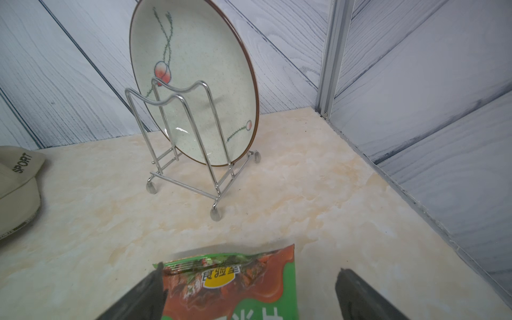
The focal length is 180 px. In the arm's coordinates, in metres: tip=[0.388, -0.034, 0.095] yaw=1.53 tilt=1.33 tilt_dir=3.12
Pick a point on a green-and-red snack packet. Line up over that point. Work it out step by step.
Green-and-red snack packet: pixel (230, 285)
Where the gripper would land: (256, 296)
Gap right in the image ≈ -0.019 m
Gap up in the image ≈ 0.008 m
Image right, in the arm's axes = (cos(yaw), sin(yaw)) = (cos(1.53), sin(1.53)) = (0.041, 0.999)
Image up, in the arm's axes = (-sin(yaw), cos(yaw)) = (-0.999, 0.041)
Move = gap right · image right + gap up · image up = -0.019 · (0.041, 0.999) + 0.008 · (-0.999, 0.041) = (-0.009, -0.019) m
Goal = tip + move = (0.388, -0.034) + (-0.009, -0.019) = (0.379, -0.053) m
Length of the move = √((-0.009)² + (-0.019)²) = 0.021 m
Lined up to begin with (within 0.02 m)? 0.021 ≥ 0.02, so no
